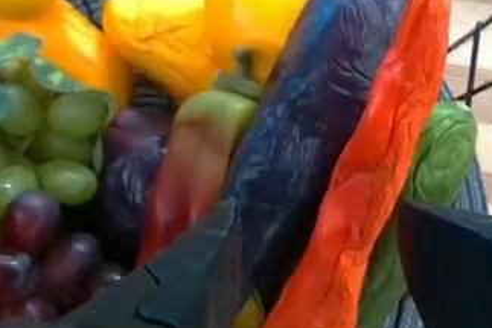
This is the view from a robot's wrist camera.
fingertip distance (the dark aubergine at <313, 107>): 4.2 cm
